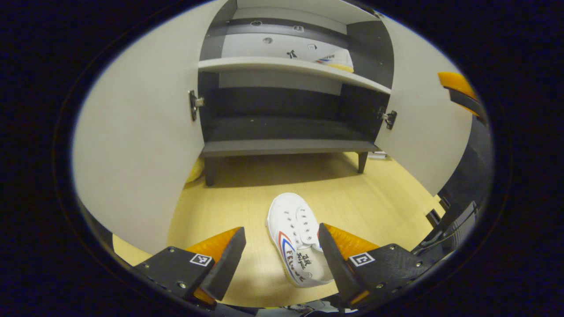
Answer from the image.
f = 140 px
Q1. Estimate depth: the spot at pixel [333, 76]. Use millimetres.
A1. 247

Q2. So which is further, the spot at pixel [175, 191] or the spot at pixel [290, 242]?
A2. spot at pixel [290, 242]

Q3. How far does the spot at pixel [179, 145] lie from the point of view of this shot, in millimetres?
A3. 151

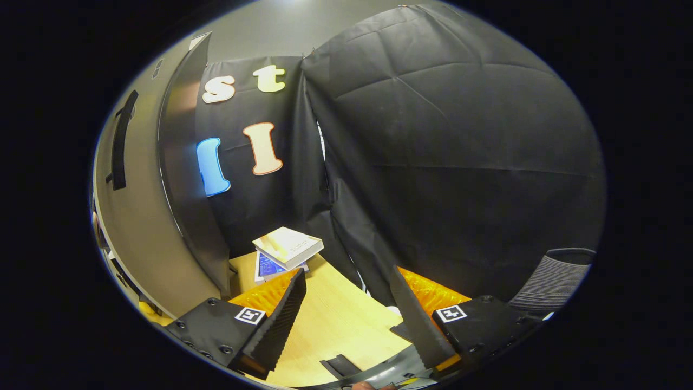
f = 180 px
Q4. Estimate depth: the spot at pixel [445, 221]. Use millimetres.
A4. 493

Q5. So which is further, the spot at pixel [325, 132] or the spot at pixel [376, 327]?
A5. spot at pixel [325, 132]

Q6. How far does the spot at pixel [266, 107] lie from the point of view of this shot, in millimetres?
A6. 748

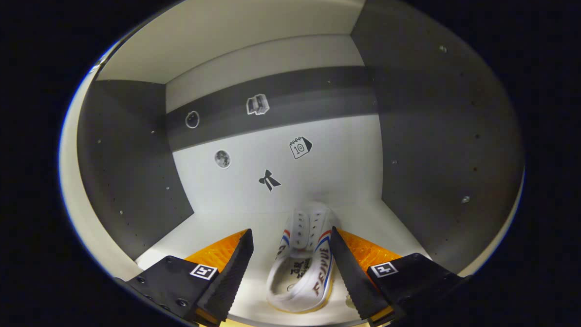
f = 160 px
Q7. Estimate depth: the spot at pixel [285, 208]. Use millimetres.
A7. 332

Q8. How far does the spot at pixel [160, 159] lie from the point of view of this shot, in millimetres?
A8. 283

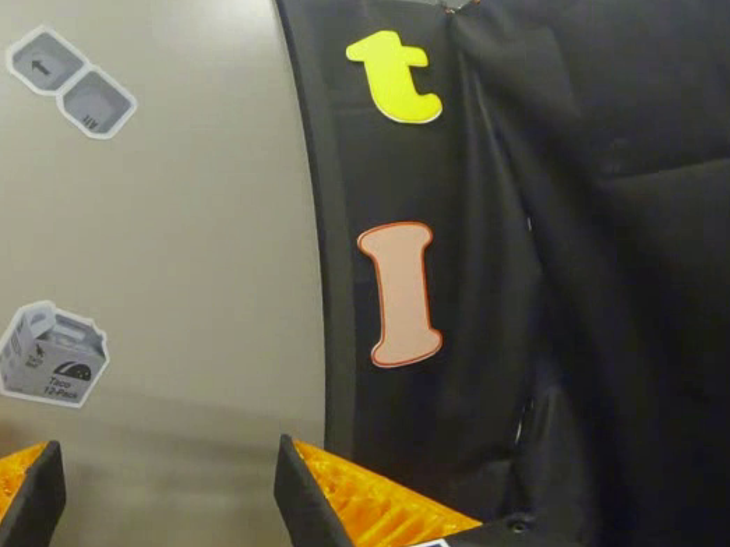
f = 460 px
Q9. Estimate depth: the spot at pixel [413, 274]. Use millimetres.
A9. 900

Q10. How far does the spot at pixel [461, 38] lie from the point of view of this shot, in millimetres?
A10. 1025

